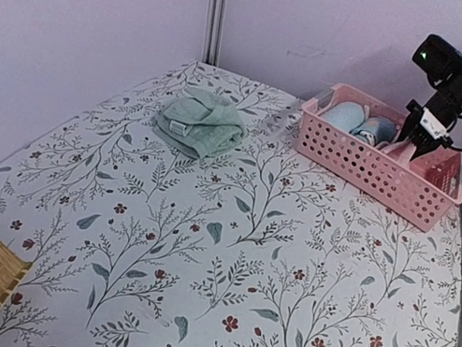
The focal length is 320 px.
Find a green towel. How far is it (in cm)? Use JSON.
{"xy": [200, 124], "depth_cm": 47.0}
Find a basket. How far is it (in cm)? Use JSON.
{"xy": [421, 188], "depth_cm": 40.9}
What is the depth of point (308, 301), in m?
0.34
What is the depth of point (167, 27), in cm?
61.4
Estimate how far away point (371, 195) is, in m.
0.48
